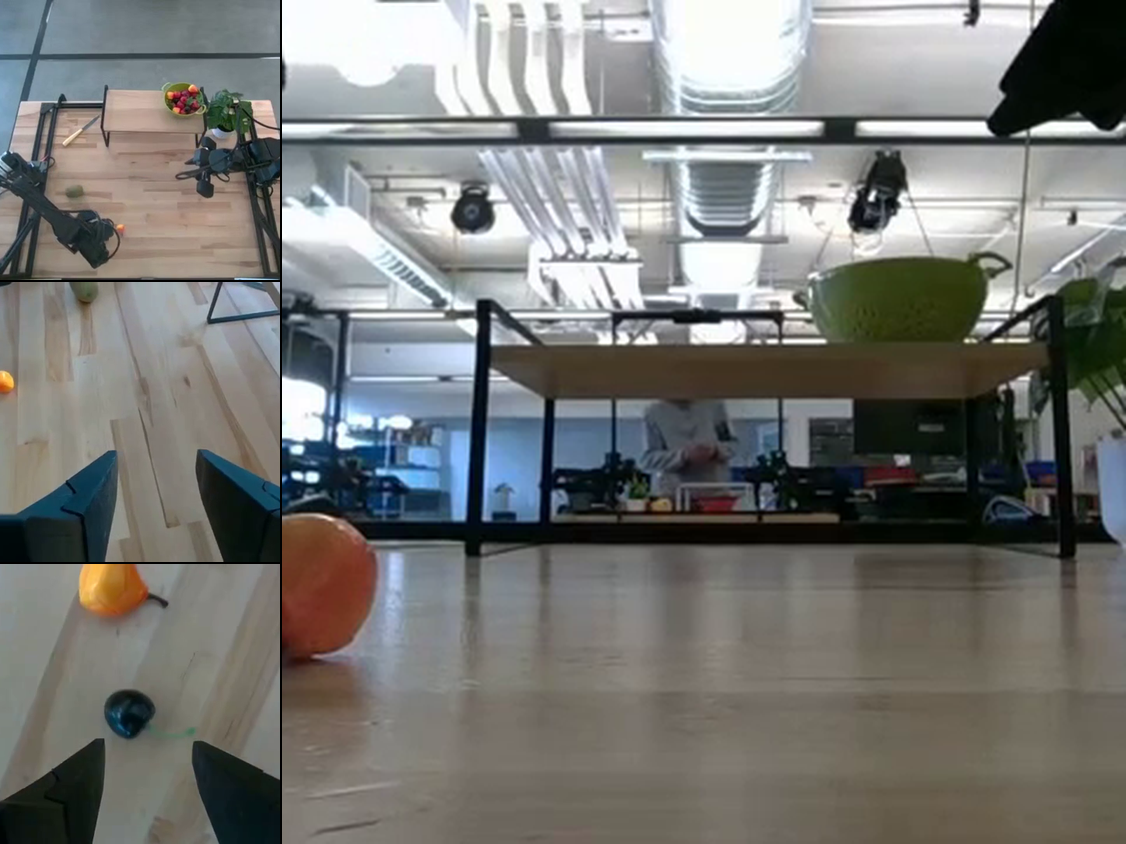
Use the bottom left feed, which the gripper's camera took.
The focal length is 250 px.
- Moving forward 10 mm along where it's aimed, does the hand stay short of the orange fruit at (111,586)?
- Yes.
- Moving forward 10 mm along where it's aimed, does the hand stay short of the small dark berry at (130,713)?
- Yes.
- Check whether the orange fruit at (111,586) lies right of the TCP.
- No.
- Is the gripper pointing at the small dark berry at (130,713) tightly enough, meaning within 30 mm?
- Yes.
